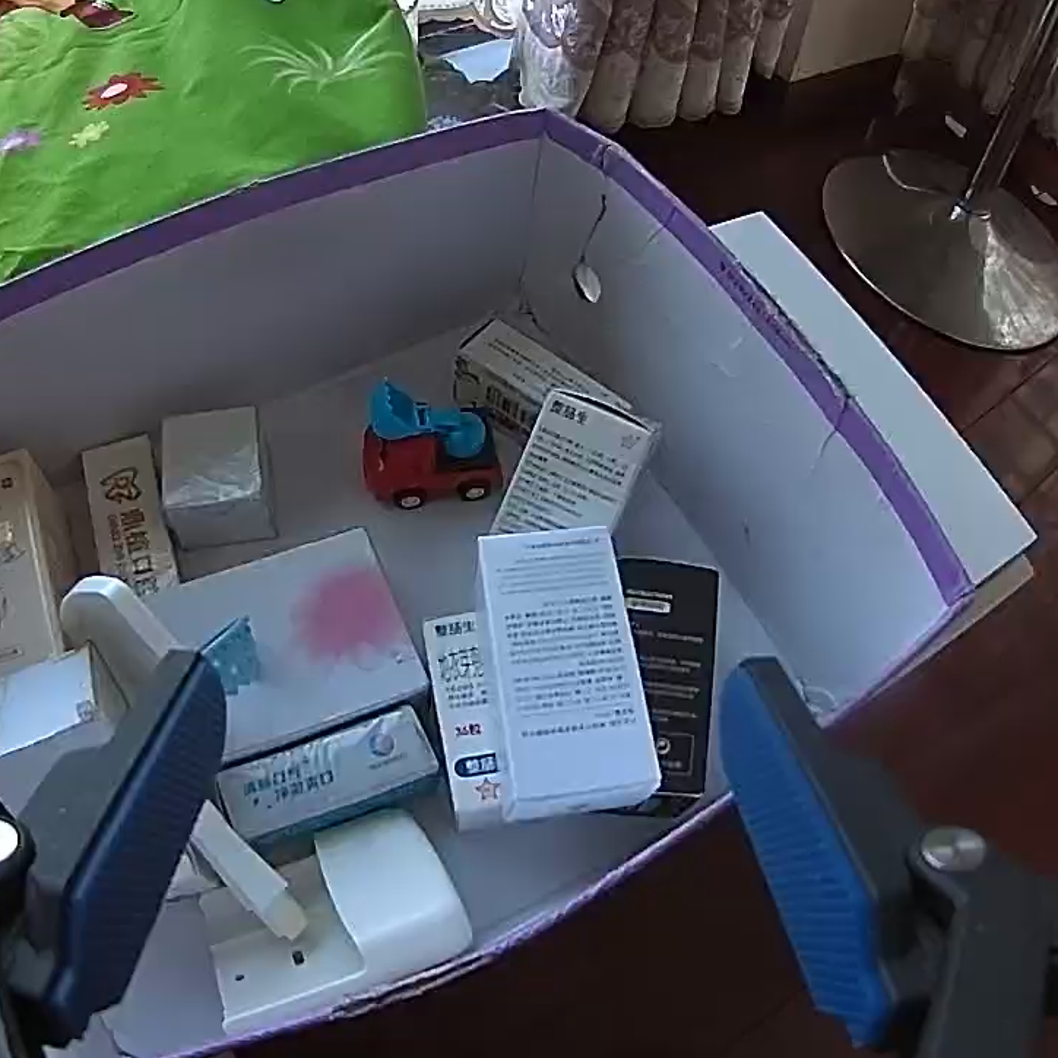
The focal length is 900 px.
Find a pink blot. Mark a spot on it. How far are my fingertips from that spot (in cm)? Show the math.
Where the fingertips would meet: at (482, 675), depth ~ 12.9 cm
Pink blot: at (342, 617), depth ~ 29.9 cm
Forward = object depth - fingertip depth = 29.9 - 12.9 = 17.0 cm
Right of the fingertips ~ -4.6 cm
Down from the fingertips ~ 2.8 cm
Straight-line distance = sqrt(forward**2 + right**2 + down**2) = sqrt(17.0**2 + (-4.6)**2 + 2.8**2) = 17.8 cm
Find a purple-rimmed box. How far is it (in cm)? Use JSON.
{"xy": [805, 472], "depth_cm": 28.7}
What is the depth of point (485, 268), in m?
0.396
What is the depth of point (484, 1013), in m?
0.664
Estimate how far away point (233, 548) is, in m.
0.346
